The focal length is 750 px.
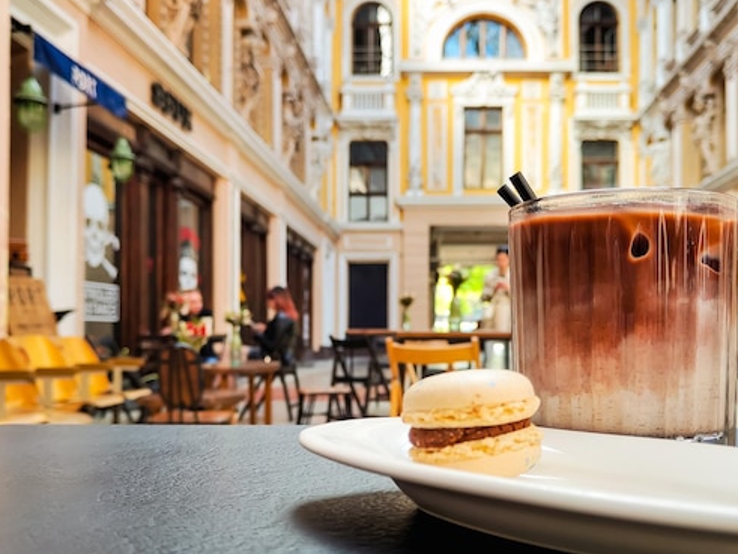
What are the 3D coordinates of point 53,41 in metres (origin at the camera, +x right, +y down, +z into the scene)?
(-2.40, -1.79, 5.65)

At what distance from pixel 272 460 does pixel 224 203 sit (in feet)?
30.9

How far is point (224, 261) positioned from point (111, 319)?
312cm

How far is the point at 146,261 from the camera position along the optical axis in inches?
300

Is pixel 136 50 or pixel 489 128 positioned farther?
pixel 489 128

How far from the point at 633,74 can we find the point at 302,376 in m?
12.7

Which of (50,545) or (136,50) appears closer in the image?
(50,545)

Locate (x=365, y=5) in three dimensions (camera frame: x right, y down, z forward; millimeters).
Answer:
(-81, -7274, 19960)

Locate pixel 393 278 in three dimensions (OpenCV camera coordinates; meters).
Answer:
(0.64, 0.04, 19.96)

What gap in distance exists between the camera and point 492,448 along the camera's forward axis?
58 cm

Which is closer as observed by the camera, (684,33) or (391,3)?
(684,33)

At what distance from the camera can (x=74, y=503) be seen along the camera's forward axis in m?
0.50

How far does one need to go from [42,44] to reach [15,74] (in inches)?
54.0

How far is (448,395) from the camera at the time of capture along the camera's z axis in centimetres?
59

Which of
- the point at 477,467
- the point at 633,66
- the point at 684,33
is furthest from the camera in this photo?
the point at 633,66

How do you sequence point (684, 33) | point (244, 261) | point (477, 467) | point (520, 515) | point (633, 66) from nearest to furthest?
point (520, 515)
point (477, 467)
point (244, 261)
point (684, 33)
point (633, 66)

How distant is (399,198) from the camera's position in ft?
64.6

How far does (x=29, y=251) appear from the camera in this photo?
5.67 metres

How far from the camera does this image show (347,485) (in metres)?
0.57

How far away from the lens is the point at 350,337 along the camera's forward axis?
309 inches

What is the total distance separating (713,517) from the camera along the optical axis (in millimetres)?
319

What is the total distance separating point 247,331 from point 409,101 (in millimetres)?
10982

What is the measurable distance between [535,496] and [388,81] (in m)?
20.2
